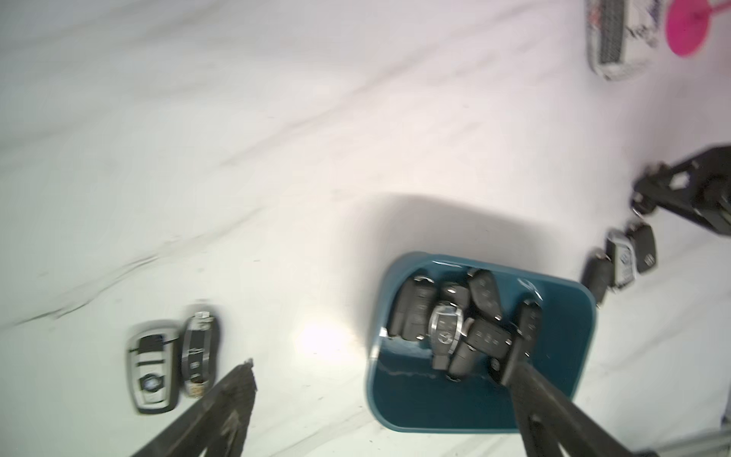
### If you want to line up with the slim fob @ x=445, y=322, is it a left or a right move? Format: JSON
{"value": "right"}

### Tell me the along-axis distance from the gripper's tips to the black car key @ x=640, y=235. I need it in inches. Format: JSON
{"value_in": 9.3}

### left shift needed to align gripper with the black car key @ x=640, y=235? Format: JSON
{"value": false}

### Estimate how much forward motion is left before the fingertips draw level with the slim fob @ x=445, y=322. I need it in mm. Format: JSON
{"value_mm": 142}

